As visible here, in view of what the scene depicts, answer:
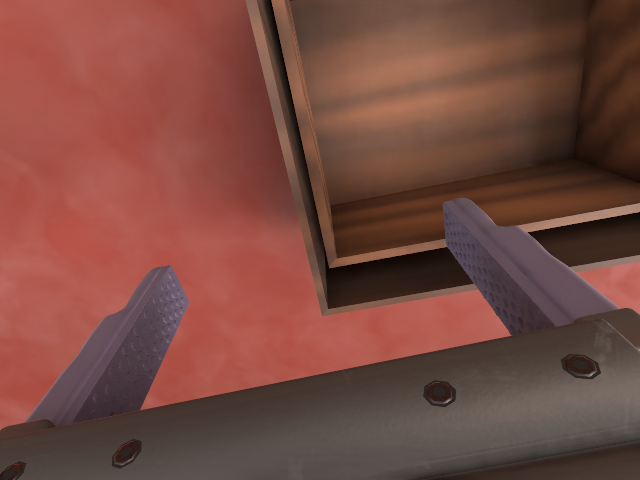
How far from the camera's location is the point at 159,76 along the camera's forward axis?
195 mm

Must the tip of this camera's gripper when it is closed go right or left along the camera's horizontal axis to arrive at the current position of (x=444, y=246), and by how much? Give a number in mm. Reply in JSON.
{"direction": "right", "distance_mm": 58}

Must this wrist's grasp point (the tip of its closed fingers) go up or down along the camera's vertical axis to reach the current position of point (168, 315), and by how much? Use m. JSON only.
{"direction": "down", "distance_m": 0.023}

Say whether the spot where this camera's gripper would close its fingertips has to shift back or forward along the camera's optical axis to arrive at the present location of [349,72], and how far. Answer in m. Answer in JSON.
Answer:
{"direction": "forward", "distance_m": 0.036}

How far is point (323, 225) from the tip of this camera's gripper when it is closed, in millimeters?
14

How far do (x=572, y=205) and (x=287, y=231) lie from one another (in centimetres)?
15.0

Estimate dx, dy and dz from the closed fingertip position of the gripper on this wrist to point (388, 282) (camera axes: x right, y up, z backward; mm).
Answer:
(34, -12, -8)

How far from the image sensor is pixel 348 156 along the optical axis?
207mm

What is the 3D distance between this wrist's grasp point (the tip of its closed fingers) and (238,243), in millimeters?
98

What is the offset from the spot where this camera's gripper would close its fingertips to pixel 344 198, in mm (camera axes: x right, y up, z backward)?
(19, 30, -65)

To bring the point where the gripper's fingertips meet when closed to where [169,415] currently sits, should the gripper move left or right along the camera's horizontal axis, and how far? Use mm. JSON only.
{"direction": "left", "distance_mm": 22}

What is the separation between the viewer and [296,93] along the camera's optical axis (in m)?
0.132

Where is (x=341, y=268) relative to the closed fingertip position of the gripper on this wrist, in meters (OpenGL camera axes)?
(0.015, -0.008, -0.026)

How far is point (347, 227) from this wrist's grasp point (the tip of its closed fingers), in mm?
41

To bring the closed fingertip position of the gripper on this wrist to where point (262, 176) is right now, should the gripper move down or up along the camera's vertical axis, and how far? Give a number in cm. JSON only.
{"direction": "up", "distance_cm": 4.3}

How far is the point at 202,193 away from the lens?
22.3cm

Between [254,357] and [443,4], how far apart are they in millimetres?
250

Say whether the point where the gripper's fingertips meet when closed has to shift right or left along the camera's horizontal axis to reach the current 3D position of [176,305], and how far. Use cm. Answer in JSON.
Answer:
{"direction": "left", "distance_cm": 5.3}

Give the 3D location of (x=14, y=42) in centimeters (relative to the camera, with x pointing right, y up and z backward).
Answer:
(-15.3, 9.9, -18.7)

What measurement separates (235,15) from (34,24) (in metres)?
0.099
